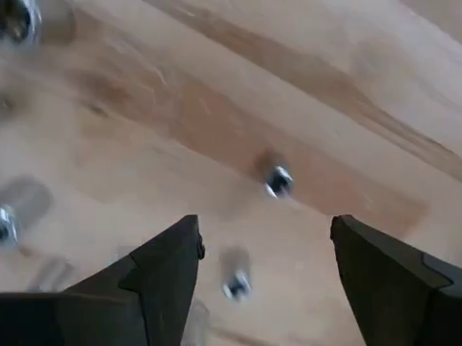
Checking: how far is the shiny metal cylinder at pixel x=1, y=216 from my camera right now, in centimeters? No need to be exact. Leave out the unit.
12
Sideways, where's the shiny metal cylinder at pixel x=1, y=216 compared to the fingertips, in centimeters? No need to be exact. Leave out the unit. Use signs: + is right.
-10
